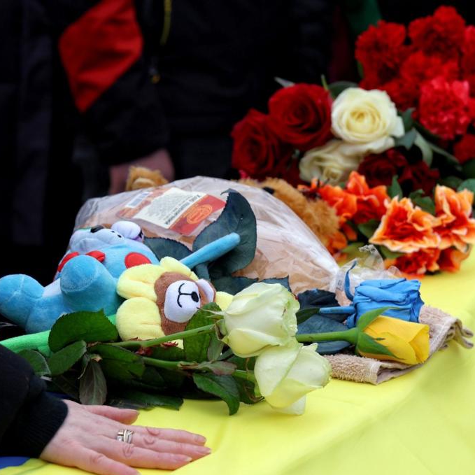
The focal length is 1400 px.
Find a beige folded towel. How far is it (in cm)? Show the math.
Position in the image: (392, 370)
Opposite edges: (335, 377), (467, 328)
Span in the image = sqrt((467 - 335)^2 + (377 - 328)^2) = 141 px
Real span ≈ 15.6 cm
Depth = focal length * real span / span in the image = 1400 * 15.6 / 141 = 154.9 cm
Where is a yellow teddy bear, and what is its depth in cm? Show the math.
Position in the image: (161, 299)
Opposite edges: (115, 313), (231, 294)
Span in the image = sqrt((231 - 115)^2 + (313 - 294)^2) = 118 px
Real span ≈ 12.1 cm
Depth = focal length * real span / span in the image = 1400 * 12.1 / 118 = 143.6 cm
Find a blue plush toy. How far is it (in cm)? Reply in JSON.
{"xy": [87, 276], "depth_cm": 144.1}
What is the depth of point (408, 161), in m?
2.106
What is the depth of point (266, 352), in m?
1.351
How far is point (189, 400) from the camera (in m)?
1.451
